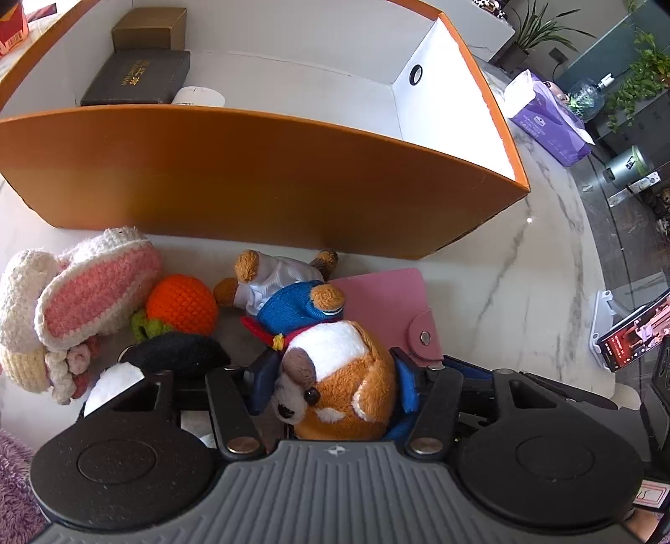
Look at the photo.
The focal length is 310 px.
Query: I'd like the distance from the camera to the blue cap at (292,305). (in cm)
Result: Depth: 13.8 cm.
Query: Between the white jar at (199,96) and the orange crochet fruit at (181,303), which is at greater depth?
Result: The white jar, by depth.
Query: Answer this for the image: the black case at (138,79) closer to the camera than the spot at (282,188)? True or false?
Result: False.
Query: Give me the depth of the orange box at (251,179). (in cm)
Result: It's 12.9 cm away.
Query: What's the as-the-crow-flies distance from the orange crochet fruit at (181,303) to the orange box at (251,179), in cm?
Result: Roughly 6.7 cm.
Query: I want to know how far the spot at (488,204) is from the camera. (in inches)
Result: The spot at (488,204) sits about 6.0 in away.
